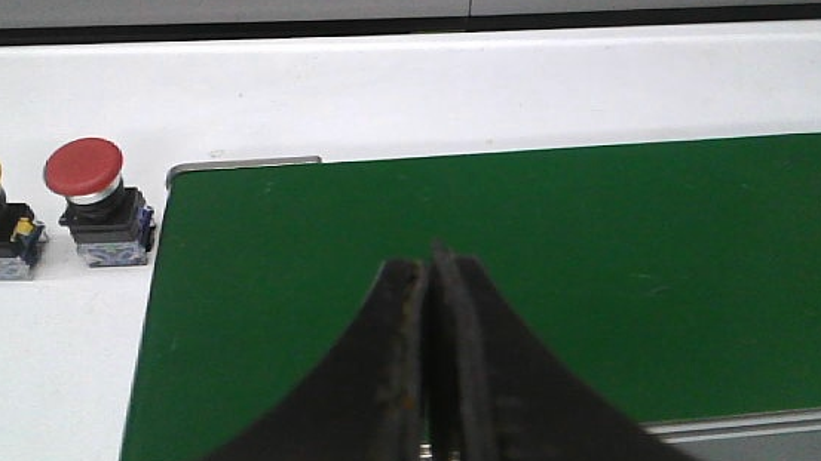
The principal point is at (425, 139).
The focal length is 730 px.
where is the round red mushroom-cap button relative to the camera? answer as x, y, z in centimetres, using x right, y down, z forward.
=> -17.3, 1.5, 37.0
